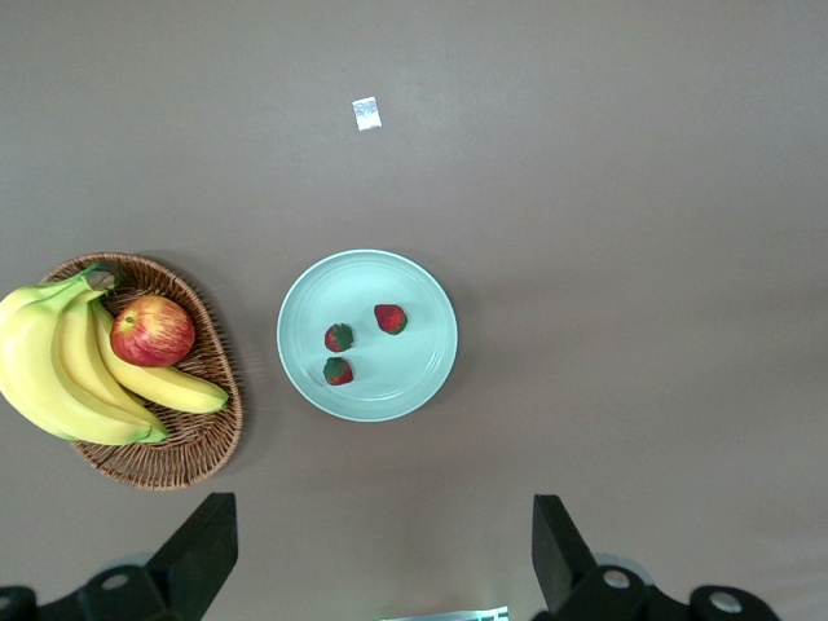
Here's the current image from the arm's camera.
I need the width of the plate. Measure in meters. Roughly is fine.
0.20 meters

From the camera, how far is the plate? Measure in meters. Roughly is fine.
0.56 meters

